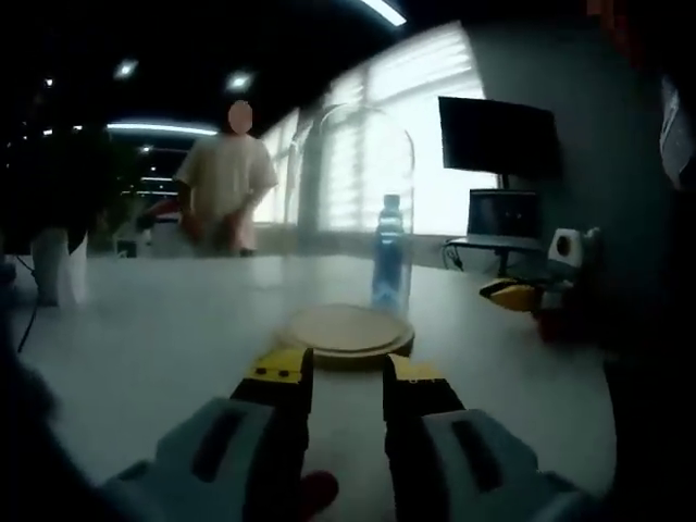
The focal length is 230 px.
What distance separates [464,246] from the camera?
78.9cm

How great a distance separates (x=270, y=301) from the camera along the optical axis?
39.3 centimetres

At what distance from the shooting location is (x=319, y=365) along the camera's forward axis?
0.659 ft

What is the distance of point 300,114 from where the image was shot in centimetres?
292.3

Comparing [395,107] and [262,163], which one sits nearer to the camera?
[262,163]

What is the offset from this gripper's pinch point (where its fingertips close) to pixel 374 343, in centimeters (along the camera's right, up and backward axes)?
(2.4, -4.5, -10.4)

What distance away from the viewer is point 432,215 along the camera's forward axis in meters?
1.487

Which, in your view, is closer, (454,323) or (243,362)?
(243,362)

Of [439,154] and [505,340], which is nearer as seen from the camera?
[505,340]

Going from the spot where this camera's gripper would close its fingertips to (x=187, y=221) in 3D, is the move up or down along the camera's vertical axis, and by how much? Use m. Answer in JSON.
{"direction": "up", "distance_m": 0.197}

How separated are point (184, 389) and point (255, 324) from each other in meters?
0.163

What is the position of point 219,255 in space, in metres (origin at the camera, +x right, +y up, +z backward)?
(-0.665, -0.012, -0.989)

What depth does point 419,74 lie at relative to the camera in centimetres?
145.7

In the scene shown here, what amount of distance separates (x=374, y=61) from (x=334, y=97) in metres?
0.698

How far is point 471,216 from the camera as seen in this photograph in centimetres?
102.0

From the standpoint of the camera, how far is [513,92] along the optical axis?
3.019 feet

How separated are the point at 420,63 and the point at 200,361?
227.8 cm

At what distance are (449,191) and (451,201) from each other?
0.225 ft

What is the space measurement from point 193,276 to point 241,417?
62.1 centimetres

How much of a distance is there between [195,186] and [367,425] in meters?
1.202

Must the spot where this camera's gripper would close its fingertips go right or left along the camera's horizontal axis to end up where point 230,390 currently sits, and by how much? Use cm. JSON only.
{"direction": "left", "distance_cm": 9.8}

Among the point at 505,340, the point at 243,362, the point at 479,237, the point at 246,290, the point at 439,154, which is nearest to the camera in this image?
the point at 243,362

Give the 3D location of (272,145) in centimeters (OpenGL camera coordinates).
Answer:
(-148.1, 193.7, -363.7)

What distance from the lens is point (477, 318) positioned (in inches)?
13.05

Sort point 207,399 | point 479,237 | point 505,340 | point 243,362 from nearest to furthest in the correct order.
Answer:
1. point 207,399
2. point 243,362
3. point 505,340
4. point 479,237

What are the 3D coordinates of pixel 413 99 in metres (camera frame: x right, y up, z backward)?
(0.484, 1.250, -1.530)

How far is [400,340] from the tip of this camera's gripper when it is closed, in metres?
0.134
